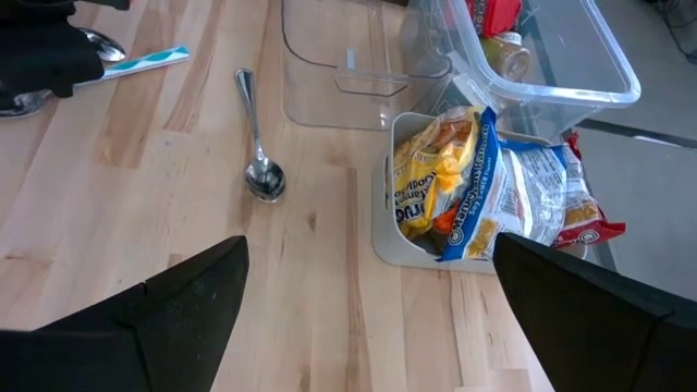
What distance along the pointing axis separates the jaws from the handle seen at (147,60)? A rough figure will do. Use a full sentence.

For the fingertips to be even with the handle seen at (147,60), the arm must advance 31 cm.

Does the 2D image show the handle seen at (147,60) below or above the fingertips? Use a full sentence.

In the 2D image, the handle seen at (147,60) is above the fingertips.

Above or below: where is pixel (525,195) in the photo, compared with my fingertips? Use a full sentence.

Pixel (525,195) appears above the fingertips in the photo.

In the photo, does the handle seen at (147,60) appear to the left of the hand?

yes

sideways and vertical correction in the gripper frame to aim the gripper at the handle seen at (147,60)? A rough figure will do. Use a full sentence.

The alignment correction needed for the handle seen at (147,60) in the gripper's frame is 23 cm left and 6 cm up.

